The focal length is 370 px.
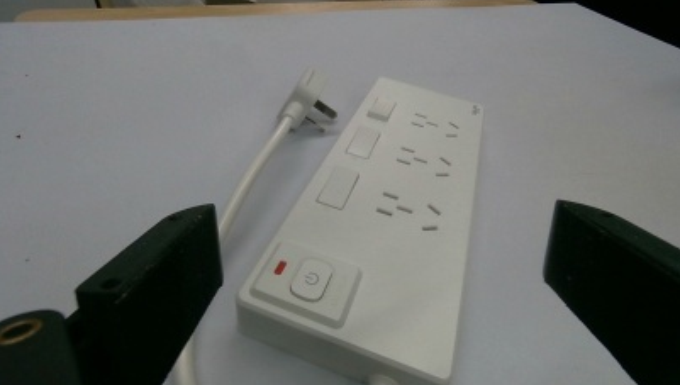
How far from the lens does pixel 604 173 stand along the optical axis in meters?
0.28

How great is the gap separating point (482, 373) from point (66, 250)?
0.20 m

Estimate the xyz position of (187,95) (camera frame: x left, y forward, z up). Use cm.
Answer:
(11.6, 28.0, 7.3)

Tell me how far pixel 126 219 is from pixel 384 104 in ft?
0.56

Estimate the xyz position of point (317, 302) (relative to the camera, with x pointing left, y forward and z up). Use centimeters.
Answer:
(0.8, 14.1, -4.2)

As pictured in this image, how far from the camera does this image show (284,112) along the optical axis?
0.787 ft

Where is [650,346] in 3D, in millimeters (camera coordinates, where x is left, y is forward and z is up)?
(-59, 69, -30)

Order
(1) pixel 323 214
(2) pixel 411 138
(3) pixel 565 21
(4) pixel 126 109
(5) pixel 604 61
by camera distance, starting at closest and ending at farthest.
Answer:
(1) pixel 323 214
(2) pixel 411 138
(4) pixel 126 109
(5) pixel 604 61
(3) pixel 565 21

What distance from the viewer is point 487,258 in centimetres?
20.2

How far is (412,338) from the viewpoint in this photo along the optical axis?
138mm

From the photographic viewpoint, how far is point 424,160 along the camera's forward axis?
0.715 feet

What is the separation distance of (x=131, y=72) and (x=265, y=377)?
265 millimetres

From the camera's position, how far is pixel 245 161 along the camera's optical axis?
0.23m

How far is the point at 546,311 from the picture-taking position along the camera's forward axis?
0.594ft

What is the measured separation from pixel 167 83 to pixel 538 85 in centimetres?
34.9

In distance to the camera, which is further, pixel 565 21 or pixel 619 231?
pixel 565 21

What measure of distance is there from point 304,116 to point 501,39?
33.6 centimetres

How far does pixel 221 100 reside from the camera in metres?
0.28

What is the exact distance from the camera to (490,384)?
0.499ft

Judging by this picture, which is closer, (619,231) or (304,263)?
(619,231)

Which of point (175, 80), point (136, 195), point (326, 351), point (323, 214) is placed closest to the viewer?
point (326, 351)

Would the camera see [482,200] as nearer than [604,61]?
Yes

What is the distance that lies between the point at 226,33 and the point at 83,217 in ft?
0.82
